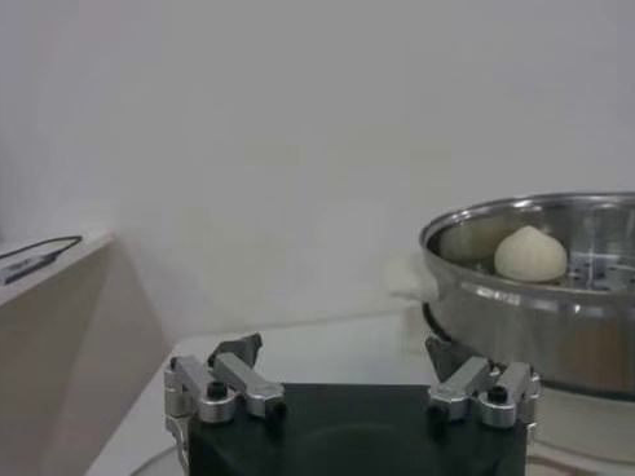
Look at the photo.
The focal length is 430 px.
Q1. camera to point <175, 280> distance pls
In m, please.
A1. 0.712 m, roughly.

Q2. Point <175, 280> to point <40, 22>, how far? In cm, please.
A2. 42.8 cm or so.

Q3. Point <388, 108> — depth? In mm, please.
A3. Estimated at 637 mm.

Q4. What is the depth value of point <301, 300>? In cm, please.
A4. Looks like 70.8 cm.

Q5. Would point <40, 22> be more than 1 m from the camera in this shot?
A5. no

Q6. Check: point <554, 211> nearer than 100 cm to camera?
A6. yes

